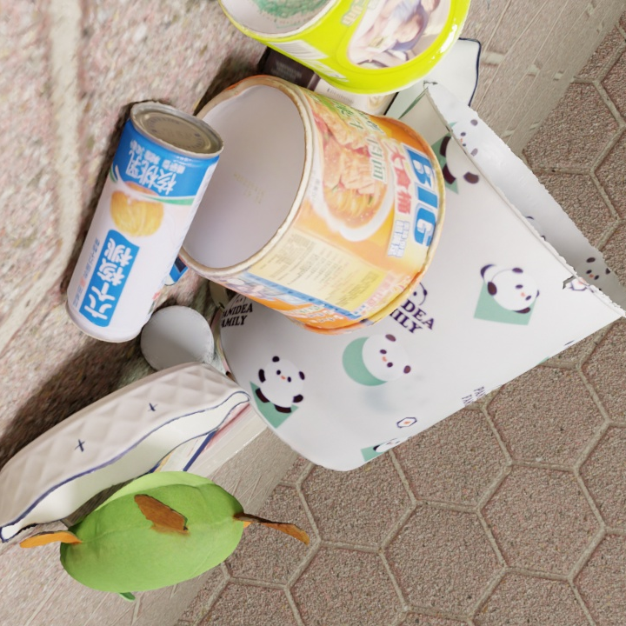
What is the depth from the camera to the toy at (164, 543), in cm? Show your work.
Opposite edges: (21, 545), (308, 538)
Actual size across the view ≈ 23.7 cm
Size in pixels = √((308 - 21)² + (545 - 538)²) = 287 px
Focal length ≈ 800 px
Distance = focal length · actual size / size in pixels = 800 · 23.7 / 287 = 66.1 cm
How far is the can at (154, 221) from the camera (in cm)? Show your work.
Opposite edges: (183, 111), (95, 338)
Actual size across the view ≈ 14.0 cm
Size in pixels = √((183 - 95)² + (338 - 111)²) = 243 px
Distance = focal length · actual size / size in pixels = 800 · 14.0 / 243 = 46.1 cm
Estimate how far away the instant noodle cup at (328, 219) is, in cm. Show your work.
Opposite edges: (197, 115), (444, 204)
Actual size across the view ≈ 16.3 cm
Size in pixels = √((444 - 197)² + (204 - 115)²) = 263 px
Distance = focal length · actual size / size in pixels = 800 · 16.3 / 263 = 49.6 cm
